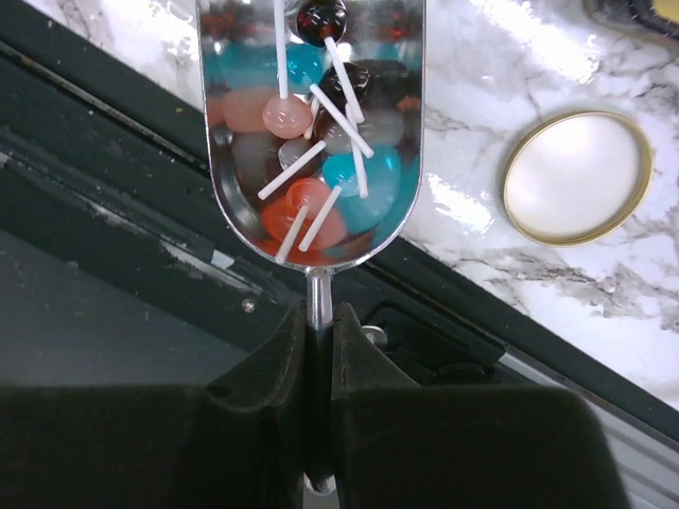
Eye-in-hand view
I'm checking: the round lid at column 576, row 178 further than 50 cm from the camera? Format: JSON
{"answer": false}

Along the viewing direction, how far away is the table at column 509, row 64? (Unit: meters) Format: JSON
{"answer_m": 0.230}

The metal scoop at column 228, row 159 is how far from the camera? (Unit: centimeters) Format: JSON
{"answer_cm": 11.7}

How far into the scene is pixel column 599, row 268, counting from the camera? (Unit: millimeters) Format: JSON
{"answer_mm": 289}

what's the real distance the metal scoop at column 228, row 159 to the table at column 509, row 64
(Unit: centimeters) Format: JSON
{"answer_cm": 18.7}

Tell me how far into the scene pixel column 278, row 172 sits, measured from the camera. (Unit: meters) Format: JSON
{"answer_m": 0.121}

